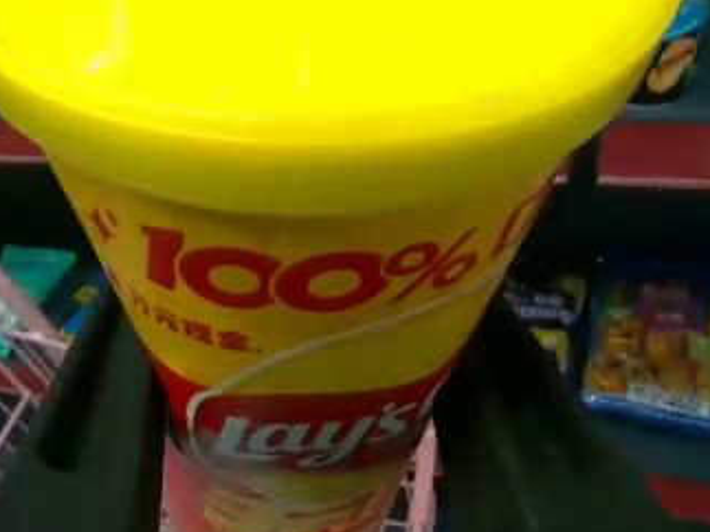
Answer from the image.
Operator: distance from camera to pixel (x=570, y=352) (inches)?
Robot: around 34.0 in
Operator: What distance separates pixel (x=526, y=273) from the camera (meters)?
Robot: around 0.957 m
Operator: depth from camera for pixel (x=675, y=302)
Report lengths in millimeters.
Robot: around 885 mm
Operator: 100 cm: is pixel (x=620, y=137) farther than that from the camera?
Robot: no
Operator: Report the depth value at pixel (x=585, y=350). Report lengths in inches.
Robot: around 34.1 in
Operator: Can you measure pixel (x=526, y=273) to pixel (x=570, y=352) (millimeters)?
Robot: around 132 mm
